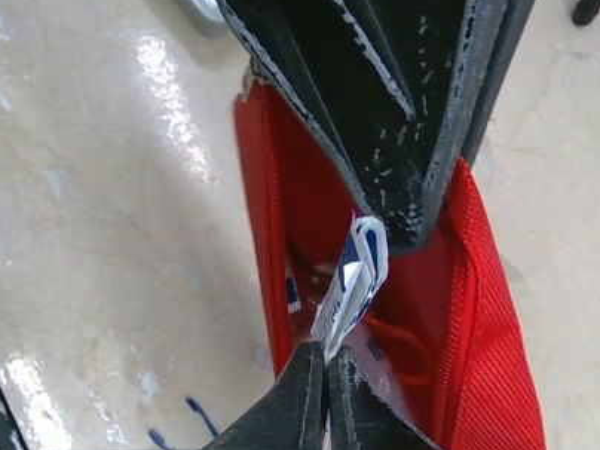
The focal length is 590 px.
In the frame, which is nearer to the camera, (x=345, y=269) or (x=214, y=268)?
(x=345, y=269)

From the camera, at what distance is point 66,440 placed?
12.77 inches

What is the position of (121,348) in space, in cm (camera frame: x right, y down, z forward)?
(-10.4, 7.2, 34.1)

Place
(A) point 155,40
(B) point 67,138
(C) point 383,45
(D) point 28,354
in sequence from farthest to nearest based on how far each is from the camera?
(A) point 155,40
(B) point 67,138
(D) point 28,354
(C) point 383,45

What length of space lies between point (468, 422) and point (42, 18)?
34.4 cm

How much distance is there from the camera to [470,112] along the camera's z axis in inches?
4.91

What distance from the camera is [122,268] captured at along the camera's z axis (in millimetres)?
349

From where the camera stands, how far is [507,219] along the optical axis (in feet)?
1.380

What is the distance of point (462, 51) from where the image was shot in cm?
11.5

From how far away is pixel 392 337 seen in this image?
0.163m

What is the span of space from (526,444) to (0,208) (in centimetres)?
30.8

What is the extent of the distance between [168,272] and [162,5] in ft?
0.552

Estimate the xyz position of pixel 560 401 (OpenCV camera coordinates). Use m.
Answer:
(0.191, 0.129, 0.406)

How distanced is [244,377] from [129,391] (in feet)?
0.220

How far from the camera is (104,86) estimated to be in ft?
1.203

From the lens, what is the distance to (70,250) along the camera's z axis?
1.129 ft

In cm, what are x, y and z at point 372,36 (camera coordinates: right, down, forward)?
(1.5, -3.9, 12.5)

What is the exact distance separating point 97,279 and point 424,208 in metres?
0.257

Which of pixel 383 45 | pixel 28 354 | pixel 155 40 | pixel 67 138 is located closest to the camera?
pixel 383 45

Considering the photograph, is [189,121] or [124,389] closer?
[124,389]

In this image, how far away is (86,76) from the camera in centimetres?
36.5

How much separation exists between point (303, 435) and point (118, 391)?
0.922 ft

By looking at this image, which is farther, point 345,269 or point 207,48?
point 207,48
